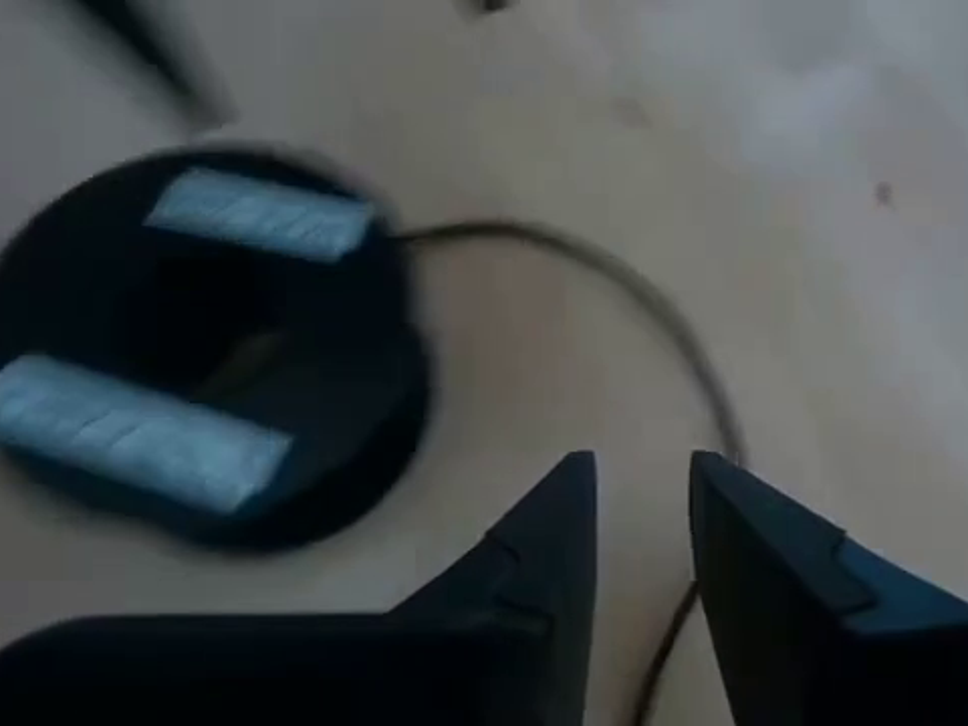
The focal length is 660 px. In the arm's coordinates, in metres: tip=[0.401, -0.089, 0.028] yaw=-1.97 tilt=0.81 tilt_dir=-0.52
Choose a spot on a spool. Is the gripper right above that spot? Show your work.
Spool: at (194, 343)
Where the gripper would land: (617, 516)
Error right in the picture ≈ -0.074 m
Error up in the picture ≈ 0.019 m
Picture right, in the arm's axes = (cos(yaw), sin(yaw)) = (cos(-1.97), sin(-1.97)) = (-0.389, -0.921)
Picture up, in the arm's axes = (-sin(yaw), cos(yaw)) = (0.921, -0.389)
Move = error right × picture right + error up × picture up = -0.074 × (-0.389, -0.921) + 0.019 × (0.921, -0.389) = (0.046, 0.061) m
Goal = tip + move = (0.401, -0.089) + (0.046, 0.061) = (0.447, -0.028) m
Length of the move = √(0.046² + 0.061²) = 0.076 m
Lined up (within 0.02 m)? 0.076 ≥ 0.02, so no
